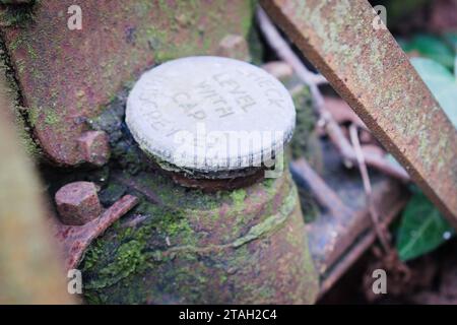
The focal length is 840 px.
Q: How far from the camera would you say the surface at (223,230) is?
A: 378 millimeters
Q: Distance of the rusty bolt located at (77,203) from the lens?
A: 361 millimeters
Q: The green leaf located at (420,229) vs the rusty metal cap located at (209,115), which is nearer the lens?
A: the rusty metal cap
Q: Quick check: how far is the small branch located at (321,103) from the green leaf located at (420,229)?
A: 93 millimeters
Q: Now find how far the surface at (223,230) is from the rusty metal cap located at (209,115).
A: 53 millimeters
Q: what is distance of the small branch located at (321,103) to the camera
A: 482 millimeters
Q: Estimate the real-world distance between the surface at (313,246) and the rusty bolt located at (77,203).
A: 142 millimeters
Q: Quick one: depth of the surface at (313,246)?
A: 447 millimeters
